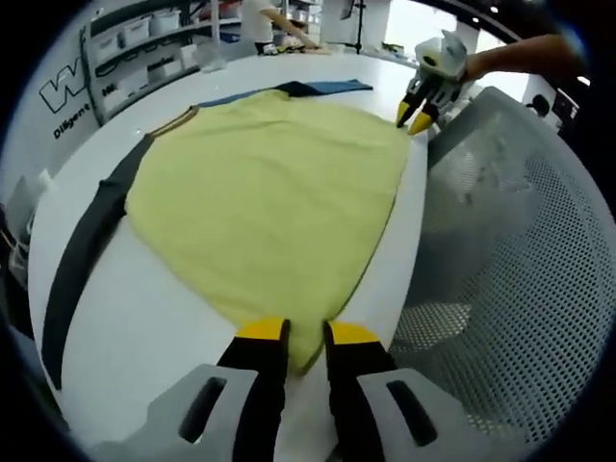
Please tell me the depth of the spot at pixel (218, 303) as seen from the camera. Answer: ~125 millimetres
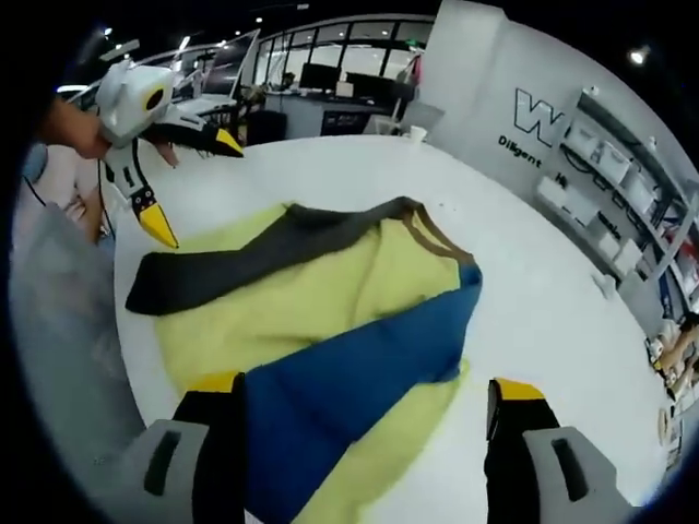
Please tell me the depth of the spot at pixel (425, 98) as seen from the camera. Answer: ~2005 millimetres
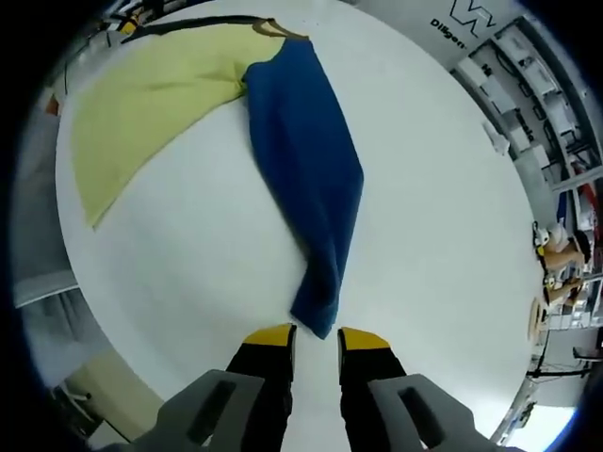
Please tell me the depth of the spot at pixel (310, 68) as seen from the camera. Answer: ~210 millimetres
